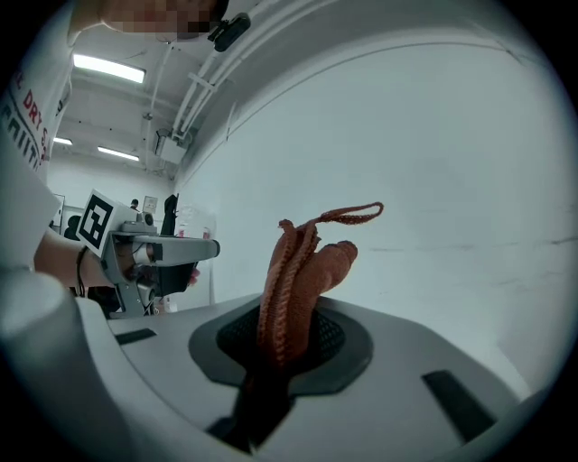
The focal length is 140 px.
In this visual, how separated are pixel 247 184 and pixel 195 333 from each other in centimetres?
90.8

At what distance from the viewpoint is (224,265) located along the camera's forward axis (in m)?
0.92

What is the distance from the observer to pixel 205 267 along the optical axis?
40.07 inches

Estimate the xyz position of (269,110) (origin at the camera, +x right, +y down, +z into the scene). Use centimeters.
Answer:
(-14.6, -90.0, 85.2)

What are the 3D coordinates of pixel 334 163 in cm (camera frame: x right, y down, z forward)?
(18.3, -25.5, 49.9)

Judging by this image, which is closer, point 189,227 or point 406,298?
point 406,298

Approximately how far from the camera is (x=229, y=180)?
1.03 m

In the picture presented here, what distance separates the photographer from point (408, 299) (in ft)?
0.97

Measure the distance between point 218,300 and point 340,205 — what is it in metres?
1.10

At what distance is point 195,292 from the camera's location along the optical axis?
92.5 centimetres

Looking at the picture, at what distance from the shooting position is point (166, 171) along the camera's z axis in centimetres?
355.7

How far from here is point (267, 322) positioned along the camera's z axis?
0.07 metres

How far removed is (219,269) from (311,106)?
4.035 ft

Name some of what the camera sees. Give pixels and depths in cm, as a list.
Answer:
- cloth (297, 270): 8.1 cm

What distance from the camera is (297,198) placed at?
59.0cm

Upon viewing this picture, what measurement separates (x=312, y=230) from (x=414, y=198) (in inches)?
17.05

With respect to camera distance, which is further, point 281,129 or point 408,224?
point 281,129
